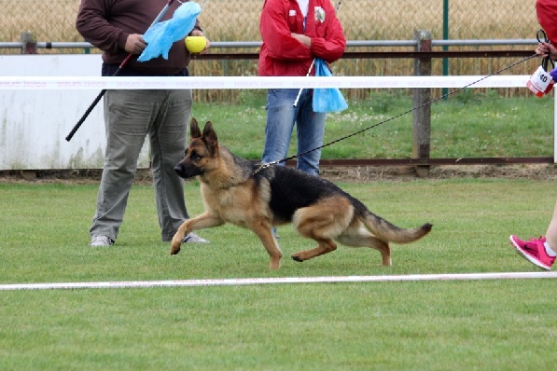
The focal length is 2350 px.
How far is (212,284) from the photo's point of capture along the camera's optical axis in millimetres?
13147

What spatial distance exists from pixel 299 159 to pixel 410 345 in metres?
8.33

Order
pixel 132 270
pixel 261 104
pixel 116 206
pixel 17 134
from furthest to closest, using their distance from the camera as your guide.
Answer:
pixel 261 104
pixel 17 134
pixel 116 206
pixel 132 270

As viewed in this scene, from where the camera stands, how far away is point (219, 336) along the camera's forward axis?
34.3 feet

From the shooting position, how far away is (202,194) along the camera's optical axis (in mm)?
15084

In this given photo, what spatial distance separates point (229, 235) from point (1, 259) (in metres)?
3.41

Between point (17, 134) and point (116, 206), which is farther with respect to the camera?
point (17, 134)

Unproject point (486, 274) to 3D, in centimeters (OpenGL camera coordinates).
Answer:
(119, -51, -1348)

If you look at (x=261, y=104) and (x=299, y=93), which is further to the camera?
(x=261, y=104)

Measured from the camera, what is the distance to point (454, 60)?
33013mm

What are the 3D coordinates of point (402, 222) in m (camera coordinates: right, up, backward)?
(1.06, -0.31, -20.05)

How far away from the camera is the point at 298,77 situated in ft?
57.2

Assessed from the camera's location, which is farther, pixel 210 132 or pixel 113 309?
pixel 210 132

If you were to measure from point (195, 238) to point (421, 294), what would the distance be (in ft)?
17.4

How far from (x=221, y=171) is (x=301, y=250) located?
81.6 inches

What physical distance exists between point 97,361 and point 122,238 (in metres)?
8.69

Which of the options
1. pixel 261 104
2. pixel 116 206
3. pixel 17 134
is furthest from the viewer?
pixel 261 104

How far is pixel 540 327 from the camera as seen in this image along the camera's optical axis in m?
10.7

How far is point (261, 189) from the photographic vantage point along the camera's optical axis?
15.0 meters

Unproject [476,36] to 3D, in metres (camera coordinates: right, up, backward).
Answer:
(2.75, 2.07, -32.67)

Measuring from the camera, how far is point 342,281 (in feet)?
43.7

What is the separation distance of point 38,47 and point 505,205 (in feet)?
23.8

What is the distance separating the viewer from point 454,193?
982 inches
